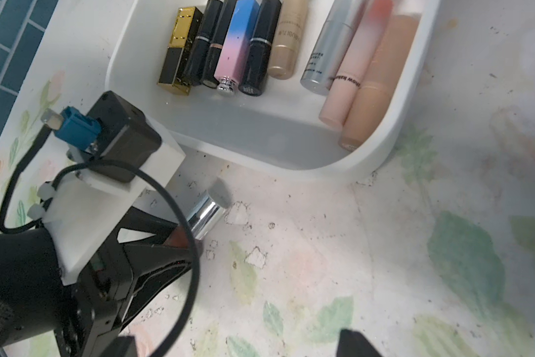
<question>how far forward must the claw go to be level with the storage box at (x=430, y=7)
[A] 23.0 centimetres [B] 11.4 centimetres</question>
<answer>[B] 11.4 centimetres</answer>
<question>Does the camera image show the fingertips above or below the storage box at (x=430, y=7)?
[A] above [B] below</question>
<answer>[B] below</answer>
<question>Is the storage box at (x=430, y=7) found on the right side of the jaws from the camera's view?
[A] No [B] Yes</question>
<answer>[B] Yes</answer>
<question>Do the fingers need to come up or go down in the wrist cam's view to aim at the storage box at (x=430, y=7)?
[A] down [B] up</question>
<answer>[B] up</answer>
